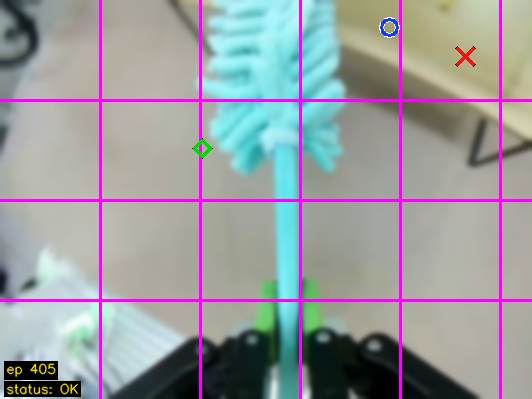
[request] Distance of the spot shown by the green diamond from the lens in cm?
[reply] 47.2 cm
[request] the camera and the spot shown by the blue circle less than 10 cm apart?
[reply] no
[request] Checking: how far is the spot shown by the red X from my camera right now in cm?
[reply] 25.9 cm
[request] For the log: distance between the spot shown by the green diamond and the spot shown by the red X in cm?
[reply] 35.5 cm
